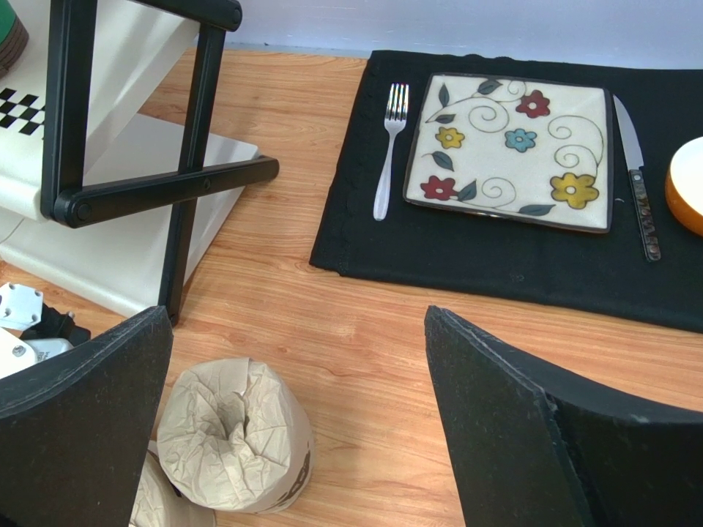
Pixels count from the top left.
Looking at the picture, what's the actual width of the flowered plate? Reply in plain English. Maybe 0.21 m.
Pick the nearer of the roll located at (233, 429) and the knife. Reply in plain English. The roll is closest.
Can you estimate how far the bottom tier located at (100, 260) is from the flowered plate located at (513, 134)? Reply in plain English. That's roughly 0.50 m.
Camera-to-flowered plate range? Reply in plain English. Estimated at 0.55 m.
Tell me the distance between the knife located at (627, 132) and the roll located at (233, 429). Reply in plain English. Around 0.54 m.
